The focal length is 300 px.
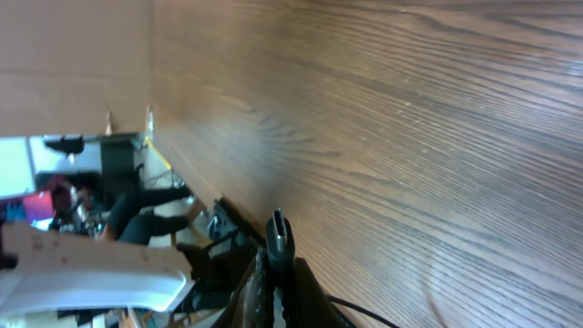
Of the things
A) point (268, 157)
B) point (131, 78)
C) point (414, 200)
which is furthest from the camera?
point (131, 78)

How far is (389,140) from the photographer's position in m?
0.307

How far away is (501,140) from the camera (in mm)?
235

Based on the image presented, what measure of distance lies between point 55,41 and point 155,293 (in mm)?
645

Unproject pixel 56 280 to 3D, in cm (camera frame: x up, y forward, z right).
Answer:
(-10.1, 25.3, -20.0)

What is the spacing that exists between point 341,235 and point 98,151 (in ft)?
11.466

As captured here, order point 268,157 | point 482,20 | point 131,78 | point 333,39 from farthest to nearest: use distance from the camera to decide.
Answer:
point 131,78 → point 268,157 → point 333,39 → point 482,20

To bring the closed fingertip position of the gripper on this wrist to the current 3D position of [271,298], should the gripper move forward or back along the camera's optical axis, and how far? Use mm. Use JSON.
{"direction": "back", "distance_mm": 26}

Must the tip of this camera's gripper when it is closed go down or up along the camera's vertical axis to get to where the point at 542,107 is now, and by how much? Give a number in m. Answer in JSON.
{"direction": "up", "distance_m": 0.075}

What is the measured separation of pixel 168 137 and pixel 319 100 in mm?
521

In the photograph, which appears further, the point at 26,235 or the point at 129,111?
the point at 129,111

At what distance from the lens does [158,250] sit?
351mm

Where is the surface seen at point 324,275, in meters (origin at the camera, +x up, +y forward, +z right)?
(-0.156, 0.408, 0.049)

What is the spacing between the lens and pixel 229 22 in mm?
489

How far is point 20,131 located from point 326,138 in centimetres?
75.4

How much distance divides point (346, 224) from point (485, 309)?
157mm

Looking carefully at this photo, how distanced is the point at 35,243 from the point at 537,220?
1.327ft

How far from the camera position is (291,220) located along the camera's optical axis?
0.443 meters

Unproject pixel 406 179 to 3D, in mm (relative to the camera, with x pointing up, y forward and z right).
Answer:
(-17, 299, 119)

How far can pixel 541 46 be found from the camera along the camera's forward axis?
209 mm

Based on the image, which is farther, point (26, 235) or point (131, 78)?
point (131, 78)

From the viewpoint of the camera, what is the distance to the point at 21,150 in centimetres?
291.6

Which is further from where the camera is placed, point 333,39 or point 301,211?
point 301,211

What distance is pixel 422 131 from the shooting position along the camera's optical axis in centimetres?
28.1

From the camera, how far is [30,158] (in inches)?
115.89

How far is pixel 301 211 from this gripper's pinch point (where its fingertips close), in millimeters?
333

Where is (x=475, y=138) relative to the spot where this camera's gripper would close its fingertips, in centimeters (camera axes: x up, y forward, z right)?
(5.6, 15.3, 15.8)
